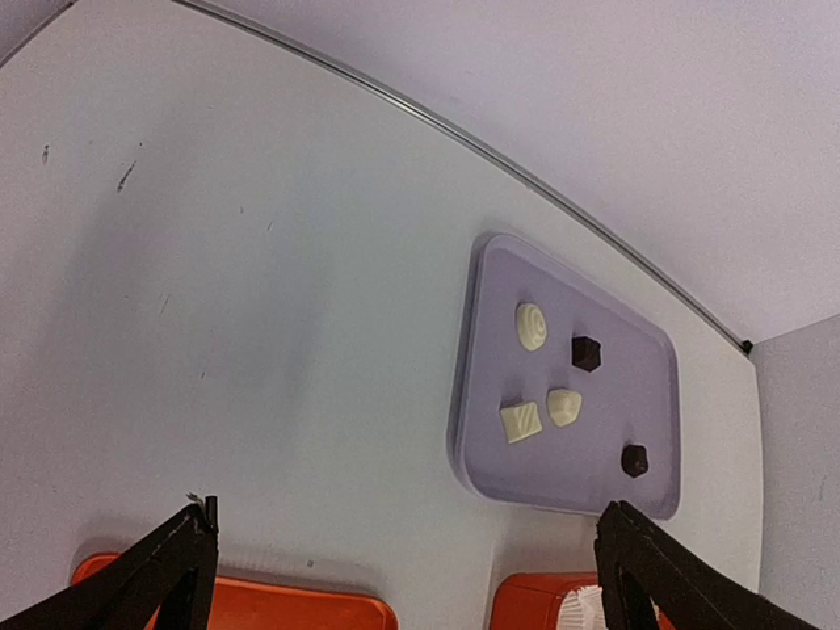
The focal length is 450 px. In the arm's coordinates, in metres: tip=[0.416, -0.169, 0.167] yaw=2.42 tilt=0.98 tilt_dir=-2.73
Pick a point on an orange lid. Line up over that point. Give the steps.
Orange lid: at (243, 604)
Where the gripper would land: (250, 503)
Offset right in the picture ≈ -0.002 m
Offset up in the picture ≈ -0.058 m
Picture right, in the arm's axes = (cos(yaw), sin(yaw)) = (cos(2.42), sin(2.42)) = (-0.751, 0.661)
Picture up, in the arm's axes = (-sin(yaw), cos(yaw)) = (-0.661, -0.751)
Move = offset right * picture right + offset up * picture up = -0.002 * (-0.751, 0.661) + (-0.058) * (-0.661, -0.751) = (0.040, 0.042) m
Goal = tip + move = (0.416, -0.169) + (0.040, 0.042) = (0.456, -0.127) m
Length of the move = sqrt(0.040^2 + 0.042^2) = 0.058 m
Lined up to begin with (within 0.02 m)? 0.058 >= 0.02, so no
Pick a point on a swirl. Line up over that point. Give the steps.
Swirl: at (532, 328)
Where the gripper would land: (250, 503)
Offset right in the picture ≈ 0.206 m
Offset up in the picture ≈ 0.137 m
Picture right, in the arm's axes = (cos(yaw), sin(yaw)) = (cos(2.42), sin(2.42)) = (-0.751, 0.661)
Picture up, in the arm's axes = (-sin(yaw), cos(yaw)) = (-0.661, -0.751)
Move = offset right * picture right + offset up * picture up = 0.206 * (-0.751, 0.661) + 0.137 * (-0.661, -0.751) = (-0.245, 0.033) m
Goal = tip + move = (0.416, -0.169) + (-0.245, 0.033) = (0.171, -0.136) m
Length of the move = sqrt((-0.245)^2 + 0.033^2) = 0.247 m
Lined up to begin with (within 0.02 m)? 0.247 >= 0.02, so no
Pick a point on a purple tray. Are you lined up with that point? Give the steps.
Purple tray: at (565, 469)
Where the gripper would land: (250, 503)
Offset right in the picture ≈ 0.246 m
Offset up in the picture ≈ 0.025 m
Picture right, in the arm's axes = (cos(yaw), sin(yaw)) = (cos(2.42), sin(2.42)) = (-0.751, 0.661)
Picture up, in the arm's axes = (-sin(yaw), cos(yaw)) = (-0.661, -0.751)
Move = offset right * picture right + offset up * picture up = 0.246 * (-0.751, 0.661) + 0.025 * (-0.661, -0.751) = (-0.201, 0.144) m
Goal = tip + move = (0.416, -0.169) + (-0.201, 0.144) = (0.215, -0.025) m
Length of the move = sqrt((-0.201)^2 + 0.144^2) = 0.247 m
Lined up (within 0.02 m)? 0.247 >= 0.02, so no
